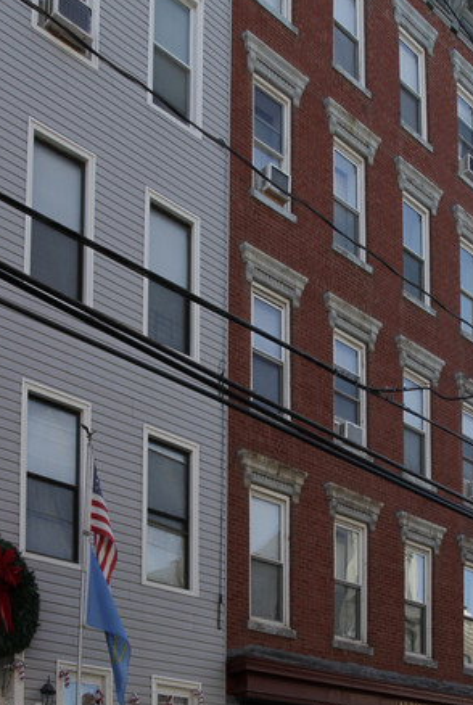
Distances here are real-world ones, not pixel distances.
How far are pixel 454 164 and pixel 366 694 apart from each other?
1136cm

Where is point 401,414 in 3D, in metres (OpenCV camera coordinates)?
(2.98, 1.12, 26.59)

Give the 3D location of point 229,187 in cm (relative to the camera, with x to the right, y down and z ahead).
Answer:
(-11, -253, 2271)

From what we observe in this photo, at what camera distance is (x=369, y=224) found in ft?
86.4

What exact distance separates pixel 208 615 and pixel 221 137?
721 cm

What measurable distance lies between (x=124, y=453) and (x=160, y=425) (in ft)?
3.06

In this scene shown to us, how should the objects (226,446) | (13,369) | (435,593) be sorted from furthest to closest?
(435,593), (226,446), (13,369)

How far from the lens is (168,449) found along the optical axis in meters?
20.8

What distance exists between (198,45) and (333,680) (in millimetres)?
9918

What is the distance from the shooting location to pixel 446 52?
30.2 metres

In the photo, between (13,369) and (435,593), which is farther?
(435,593)

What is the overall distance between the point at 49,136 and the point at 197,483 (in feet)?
17.3

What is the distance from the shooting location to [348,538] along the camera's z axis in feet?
80.7

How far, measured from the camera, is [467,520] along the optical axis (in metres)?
28.2

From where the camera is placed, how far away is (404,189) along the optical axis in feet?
90.8

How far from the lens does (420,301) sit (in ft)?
90.6

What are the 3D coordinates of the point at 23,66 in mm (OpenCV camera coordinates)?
(-2720, -3659, 19106)

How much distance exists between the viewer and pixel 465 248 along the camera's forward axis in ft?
97.8

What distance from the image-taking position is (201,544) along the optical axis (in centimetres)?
2091

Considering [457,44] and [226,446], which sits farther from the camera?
[457,44]

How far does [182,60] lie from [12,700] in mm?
10059

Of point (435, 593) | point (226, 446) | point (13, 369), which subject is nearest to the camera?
point (13, 369)

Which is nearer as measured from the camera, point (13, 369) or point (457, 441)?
point (13, 369)
